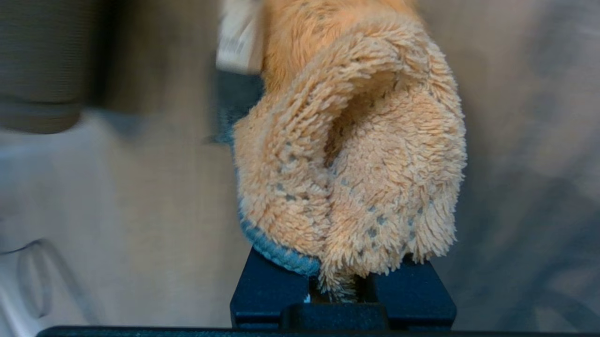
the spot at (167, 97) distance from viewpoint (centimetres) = 21.4
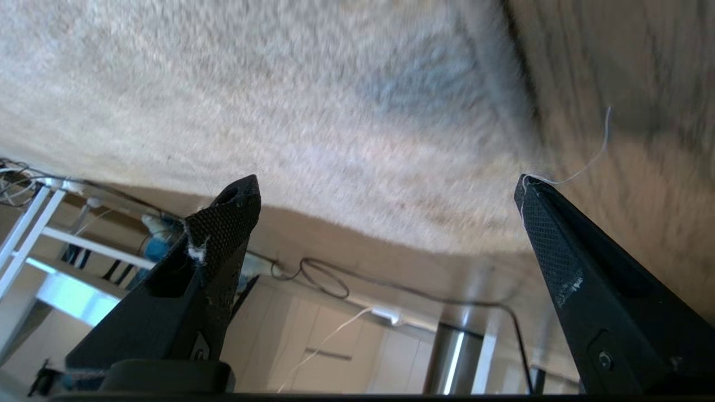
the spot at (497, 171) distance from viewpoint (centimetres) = 18.0
